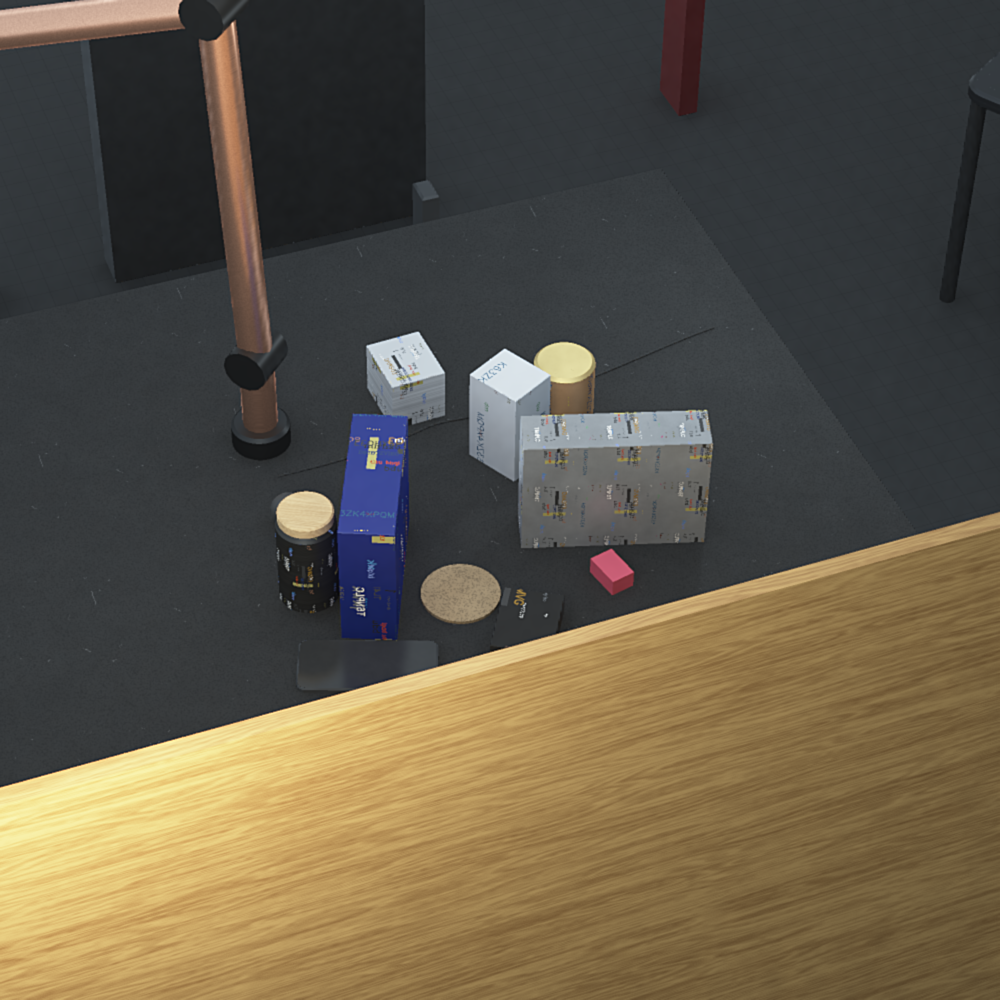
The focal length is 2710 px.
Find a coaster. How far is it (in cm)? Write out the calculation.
Pixel: (460, 594)
Endpoints: (421, 594), (499, 594)
Span in the image = 499 − 421 = 78 px
Physical span ≈ 9.0 cm
Distance from the camera = focal length × physical span ÷ span in the image = 2710 × 9.0 ÷ 78 = 312.7 cm
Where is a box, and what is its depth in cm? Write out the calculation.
Pixel: (406, 378)
Endpoints: (394, 338), (417, 422)
Span in the image = √((417 − 394)² + (422 − 338)²) = 87 px
Physical span ≈ 10.8 cm
Distance from the camera = focal length × physical span ÷ span in the image = 2710 × 10.8 ÷ 87 = 336.4 cm
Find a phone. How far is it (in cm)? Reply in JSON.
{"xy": [359, 663], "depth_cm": 305.0}
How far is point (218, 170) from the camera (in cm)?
302.4
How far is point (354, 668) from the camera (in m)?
3.04
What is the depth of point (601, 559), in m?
3.15
